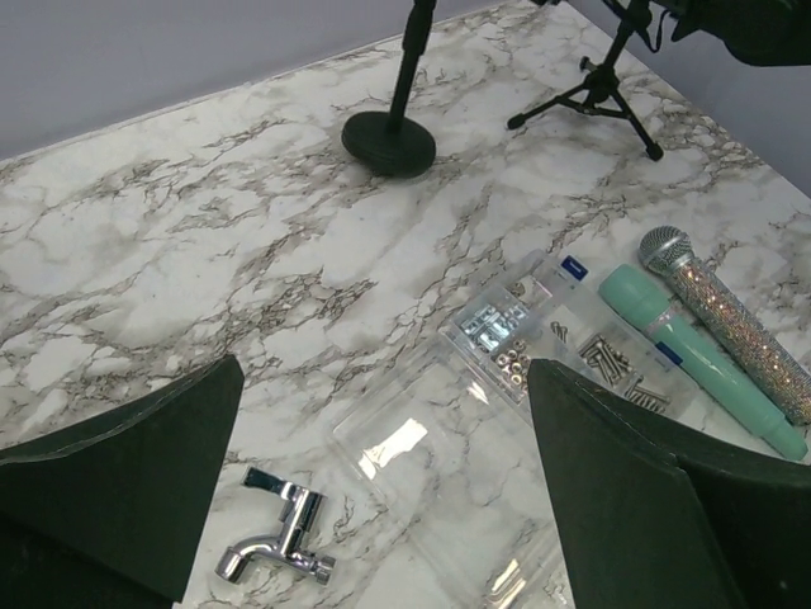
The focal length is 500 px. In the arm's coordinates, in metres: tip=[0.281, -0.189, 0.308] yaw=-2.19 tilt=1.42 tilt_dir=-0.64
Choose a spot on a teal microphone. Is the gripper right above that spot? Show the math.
Teal microphone: pixel (629, 291)
Spot straight below the gripper: (364, 521)
Error right in the image ≈ 0.251 m
Error up in the image ≈ 0.206 m
Image right, in the arm's axes = (cos(yaw), sin(yaw)) = (cos(-2.19), sin(-2.19)) = (-0.580, -0.814)
Image up, in the arm's axes = (-sin(yaw), cos(yaw)) = (0.814, -0.580)
Move = error right × image right + error up × image up = 0.251 × (-0.580, -0.814) + 0.206 × (0.814, -0.580) = (0.022, -0.324) m
New position = tip + move = (0.281, -0.189) + (0.022, -0.324) = (0.303, -0.513) m
Distance to move = √(0.022² + (-0.324)²) = 0.325 m
Lined up (within 0.02 m)? 0.325 ≥ 0.02, so no
